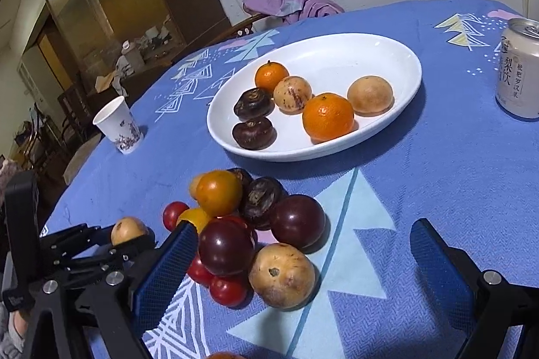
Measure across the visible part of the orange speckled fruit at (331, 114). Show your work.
Actual size ≈ 4.6 cm
Edges: (303, 125), (351, 107)
Apparent size = √((351 − 303)² + (125 − 107)²) = 51 px
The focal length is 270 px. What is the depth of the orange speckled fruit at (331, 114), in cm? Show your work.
Depth = focal length × actual size / apparent size = 270 × 4.6 / 51 = 24.4 cm
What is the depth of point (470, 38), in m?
0.333
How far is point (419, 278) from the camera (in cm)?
14.6
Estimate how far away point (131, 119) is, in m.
0.382
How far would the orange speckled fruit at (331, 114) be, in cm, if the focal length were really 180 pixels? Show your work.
Depth = focal length × actual size / apparent size = 180 × 4.6 / 51 = 16.2 cm
